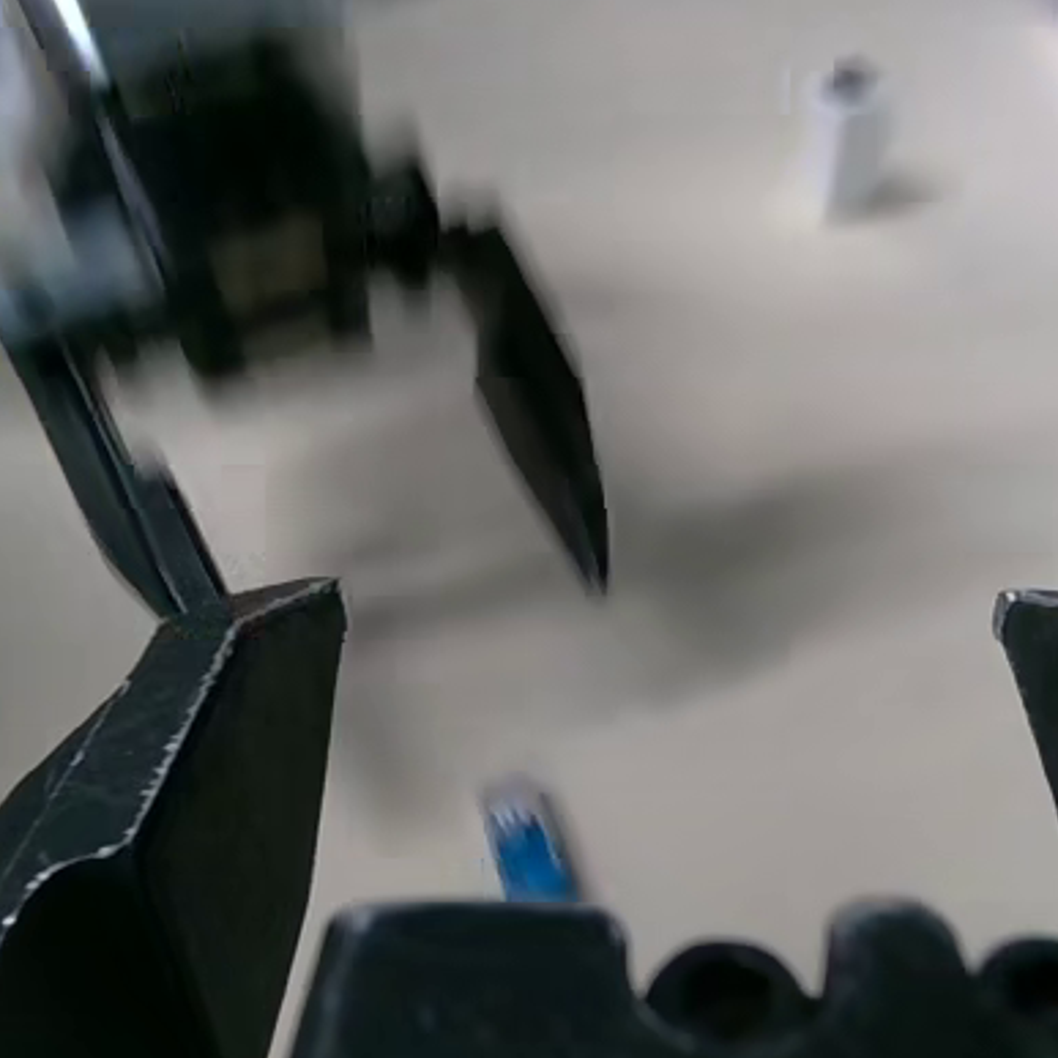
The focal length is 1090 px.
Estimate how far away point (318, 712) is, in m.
0.095
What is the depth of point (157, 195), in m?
0.172
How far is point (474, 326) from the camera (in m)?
0.218
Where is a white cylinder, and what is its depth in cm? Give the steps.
Pixel: (848, 110)
Opposite edges: (810, 140), (887, 140)
Apparent size = 887 − 810 = 77 px
True size ≈ 2.2 cm
Distance from the camera = focal length × true size ÷ apparent size = 1090 × 2.2 ÷ 77 = 31.1 cm
